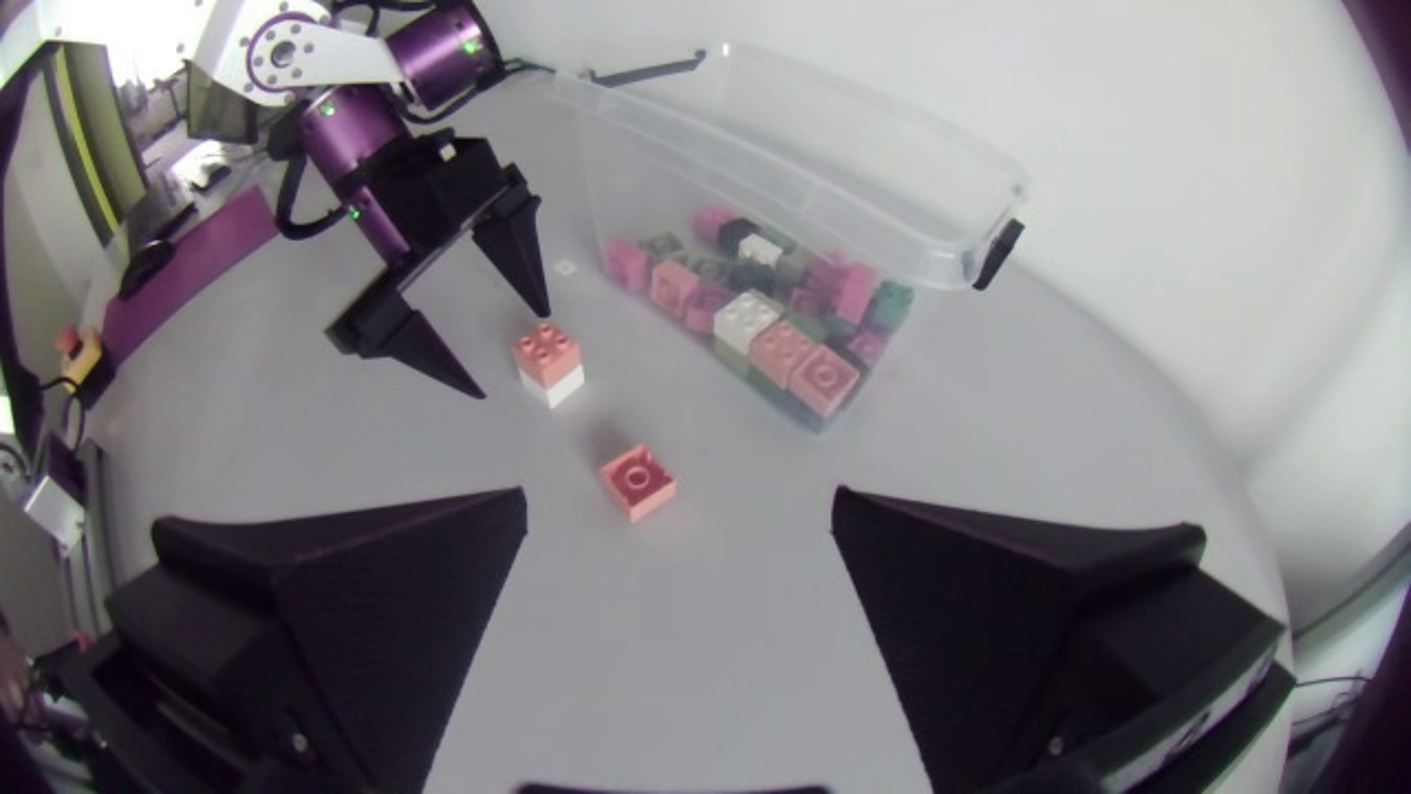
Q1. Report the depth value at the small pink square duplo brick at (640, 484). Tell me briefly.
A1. Looks like 0.282 m.

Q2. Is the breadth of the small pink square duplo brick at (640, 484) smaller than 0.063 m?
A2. Yes.

